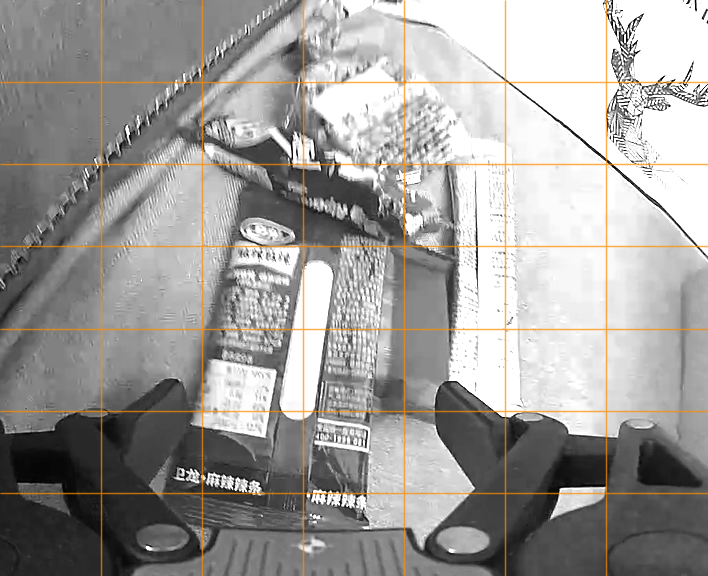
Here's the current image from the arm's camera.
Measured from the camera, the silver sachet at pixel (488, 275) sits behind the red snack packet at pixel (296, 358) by 6.4 cm.
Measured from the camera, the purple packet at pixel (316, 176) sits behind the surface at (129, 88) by 4.8 cm.
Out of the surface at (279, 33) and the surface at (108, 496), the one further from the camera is the surface at (279, 33).
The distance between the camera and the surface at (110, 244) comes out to 16.8 cm.
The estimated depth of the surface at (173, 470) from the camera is 14.3 cm.
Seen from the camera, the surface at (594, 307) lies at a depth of 26.3 cm.
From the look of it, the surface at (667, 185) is 37.3 cm from the camera.
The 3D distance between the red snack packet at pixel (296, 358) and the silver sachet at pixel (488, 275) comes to 10.7 cm.
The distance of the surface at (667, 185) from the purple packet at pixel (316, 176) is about 34.1 cm.
